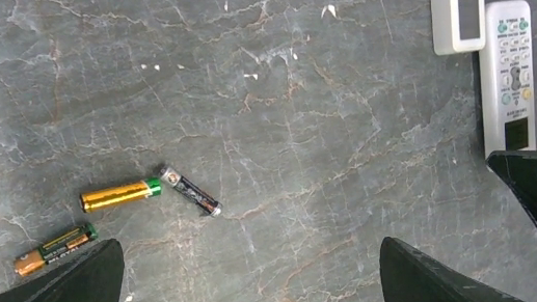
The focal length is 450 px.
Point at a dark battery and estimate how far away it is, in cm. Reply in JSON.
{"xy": [169, 174], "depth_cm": 25.2}
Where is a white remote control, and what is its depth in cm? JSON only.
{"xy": [506, 55], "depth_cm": 34.1}
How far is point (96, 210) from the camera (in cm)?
23.7
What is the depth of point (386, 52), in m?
0.317
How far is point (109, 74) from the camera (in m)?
0.239
